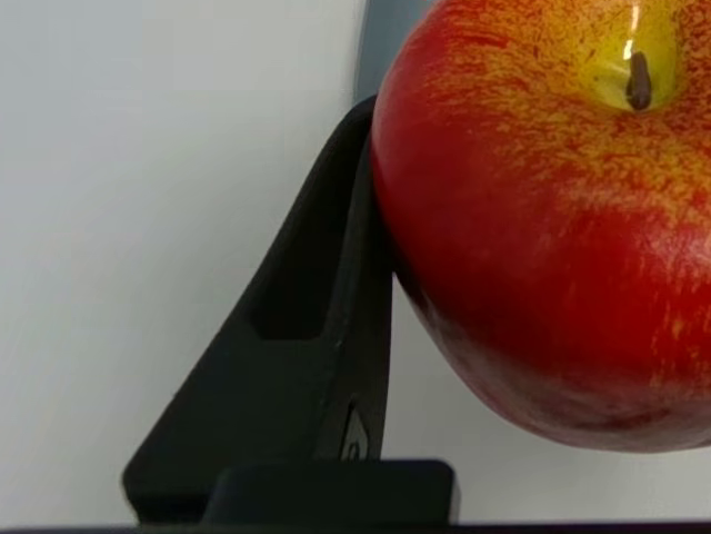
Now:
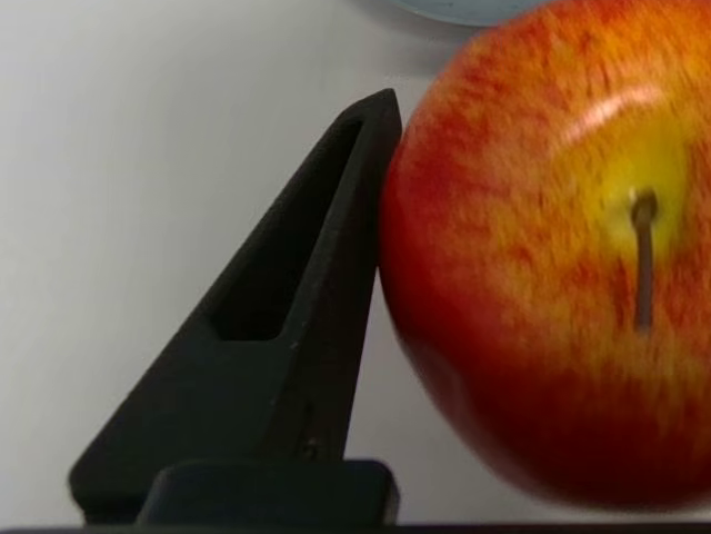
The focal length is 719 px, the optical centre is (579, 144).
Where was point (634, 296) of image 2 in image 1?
moved
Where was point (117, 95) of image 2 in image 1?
[217, 273]
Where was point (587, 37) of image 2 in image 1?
moved
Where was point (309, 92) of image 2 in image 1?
hidden
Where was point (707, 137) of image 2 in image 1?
moved
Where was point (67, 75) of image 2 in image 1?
[180, 261]
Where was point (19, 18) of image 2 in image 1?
[142, 221]
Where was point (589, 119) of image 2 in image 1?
moved
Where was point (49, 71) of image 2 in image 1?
[166, 260]
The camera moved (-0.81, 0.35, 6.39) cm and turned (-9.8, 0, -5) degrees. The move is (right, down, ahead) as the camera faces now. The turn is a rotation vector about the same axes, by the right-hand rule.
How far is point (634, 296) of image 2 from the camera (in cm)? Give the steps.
Same point in image 1: it moved, so can't triangulate
Estimated depth ≈ 7.9 cm
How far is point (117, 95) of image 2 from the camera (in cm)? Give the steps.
Same point in image 1: (217, 273)
Lens distortion: small
Without the rotation = (217, 273) rotated by (9.8, 0, 5) degrees = (217, 117)
Shift in x = 217 - 117 = 100 px
Pixels from centre = 217 - 579 = -362 px
Depth = (focal length * move right - pixels from centre * move ahead) / shift = (719 * (-0.81) - (-362) * 6.39) / 100 = (-582.39 - (-2313.18)) / 100 = 1730.79 / 100 = 17.3 cm
